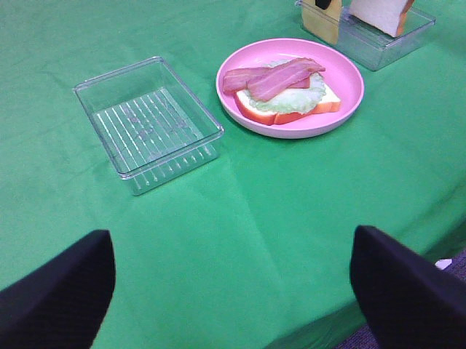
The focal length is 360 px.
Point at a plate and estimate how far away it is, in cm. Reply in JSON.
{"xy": [342, 75], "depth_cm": 54.6}
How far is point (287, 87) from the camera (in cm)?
51.3
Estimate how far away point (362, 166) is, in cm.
45.4
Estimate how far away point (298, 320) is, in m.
0.340
